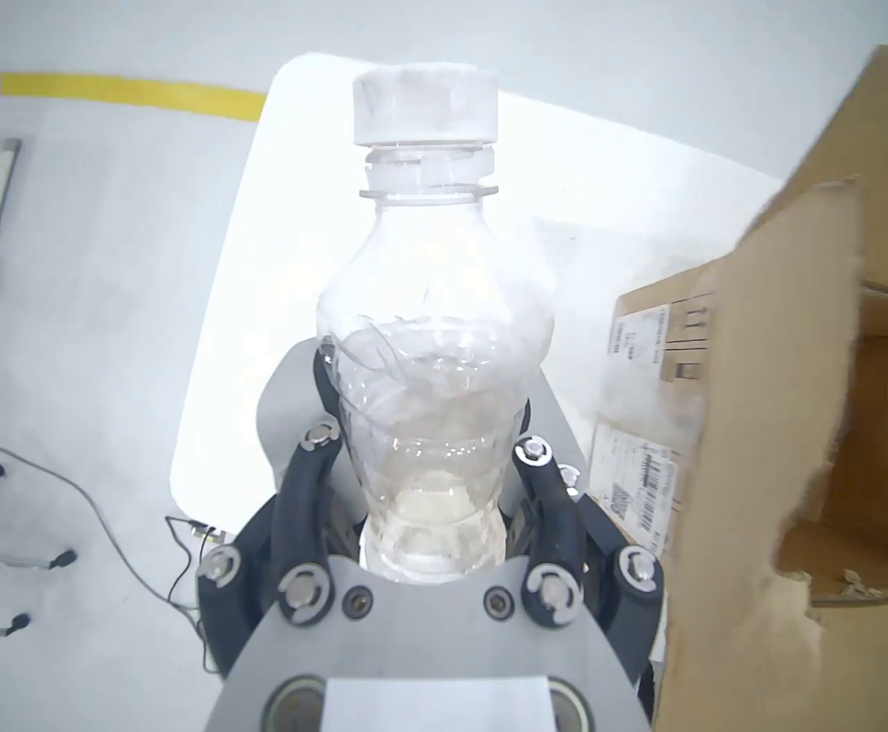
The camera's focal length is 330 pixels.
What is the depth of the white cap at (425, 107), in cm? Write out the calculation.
True size: about 1.6 cm
Opposite edges: (424, 63), (426, 141)
Size in pixels = sqrt((426 - 424)^2 + (141 - 63)^2) = 78 px
Distance from the camera = focal length * true size / size in pixels = 330 * 1.6 / 78 = 6.8 cm
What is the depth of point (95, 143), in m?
0.993
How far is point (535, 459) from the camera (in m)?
0.088
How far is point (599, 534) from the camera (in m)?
0.075
